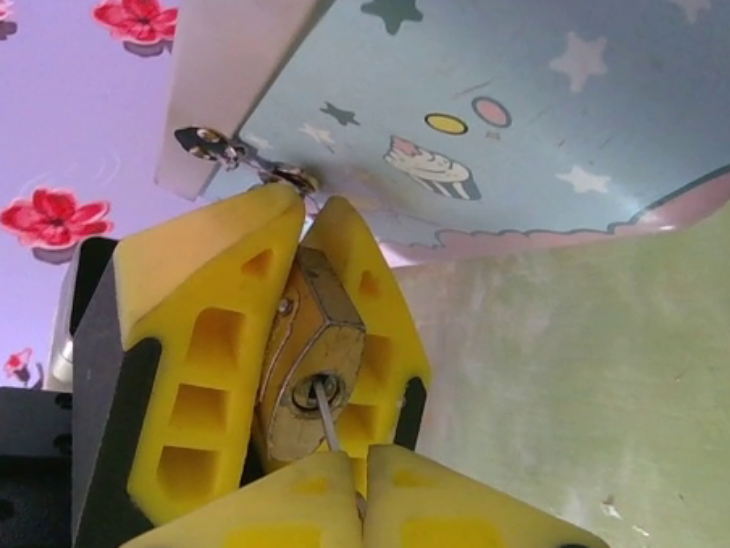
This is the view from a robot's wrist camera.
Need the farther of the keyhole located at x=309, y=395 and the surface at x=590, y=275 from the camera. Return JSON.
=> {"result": "surface at x=590, y=275"}
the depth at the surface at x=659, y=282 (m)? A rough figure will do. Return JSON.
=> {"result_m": 0.16}
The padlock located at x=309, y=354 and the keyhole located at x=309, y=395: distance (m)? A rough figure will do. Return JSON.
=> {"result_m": 0.01}
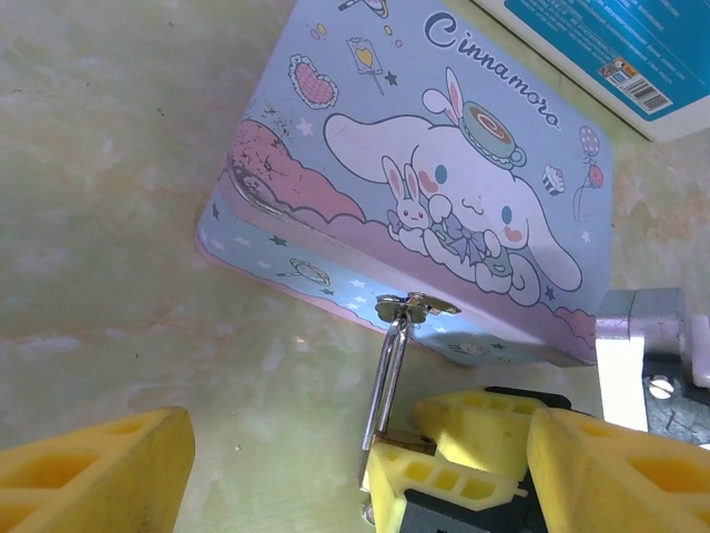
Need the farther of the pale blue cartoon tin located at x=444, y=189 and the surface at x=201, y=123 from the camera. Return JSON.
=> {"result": "surface at x=201, y=123"}
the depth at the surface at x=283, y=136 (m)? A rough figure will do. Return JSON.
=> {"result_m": 0.14}
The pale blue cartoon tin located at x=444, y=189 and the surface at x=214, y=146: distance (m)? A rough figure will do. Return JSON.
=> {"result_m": 0.11}
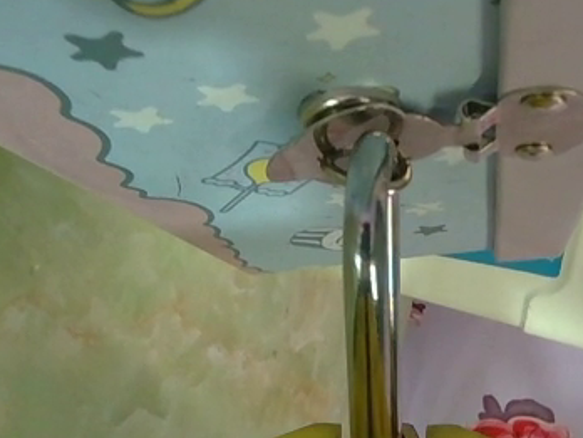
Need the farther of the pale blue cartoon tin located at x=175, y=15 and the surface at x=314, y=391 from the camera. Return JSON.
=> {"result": "surface at x=314, y=391"}
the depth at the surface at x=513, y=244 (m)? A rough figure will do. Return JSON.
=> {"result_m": 0.12}
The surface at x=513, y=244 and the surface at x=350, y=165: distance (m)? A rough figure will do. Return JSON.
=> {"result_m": 0.06}
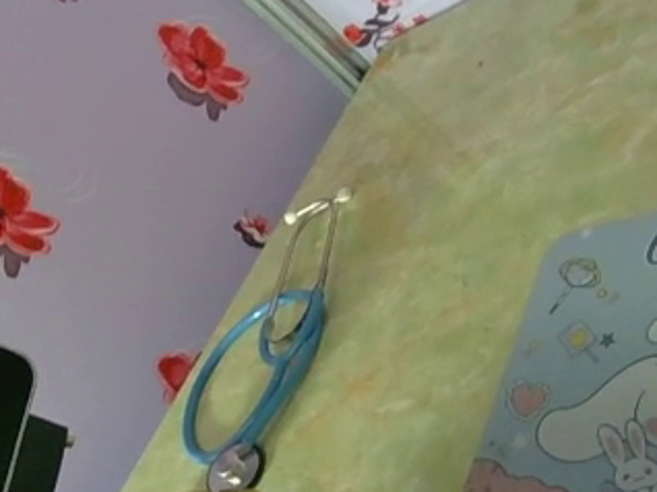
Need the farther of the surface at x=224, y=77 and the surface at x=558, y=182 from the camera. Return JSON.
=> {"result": "surface at x=224, y=77"}
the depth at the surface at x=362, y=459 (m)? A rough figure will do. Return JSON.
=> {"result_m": 0.48}
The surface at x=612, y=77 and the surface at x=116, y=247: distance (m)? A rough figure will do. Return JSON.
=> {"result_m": 0.47}
